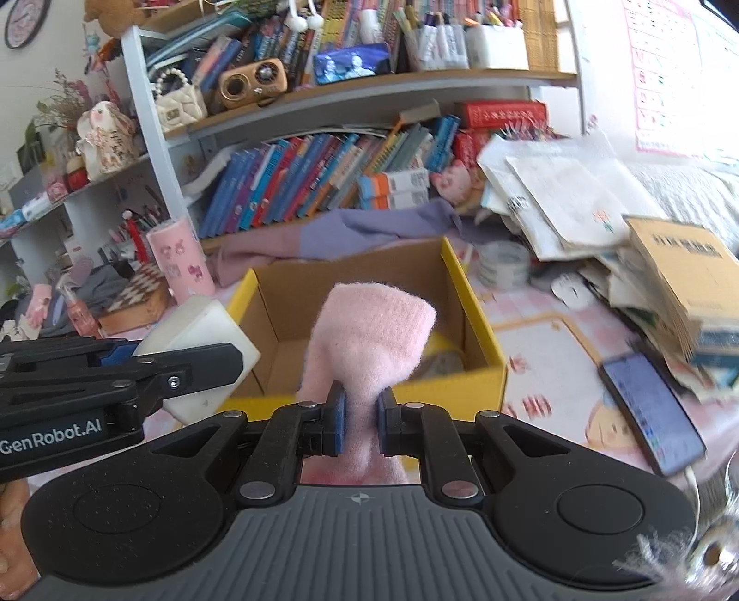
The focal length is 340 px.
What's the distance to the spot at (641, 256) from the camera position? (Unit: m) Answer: 0.350 meters
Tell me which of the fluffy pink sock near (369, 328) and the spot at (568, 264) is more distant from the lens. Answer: the spot at (568, 264)
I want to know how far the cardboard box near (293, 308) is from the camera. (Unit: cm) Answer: 43.4 centimeters
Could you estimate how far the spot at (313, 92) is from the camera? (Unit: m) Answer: 0.578 meters
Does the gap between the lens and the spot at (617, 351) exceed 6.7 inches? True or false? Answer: true
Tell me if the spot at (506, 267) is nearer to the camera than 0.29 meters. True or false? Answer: false
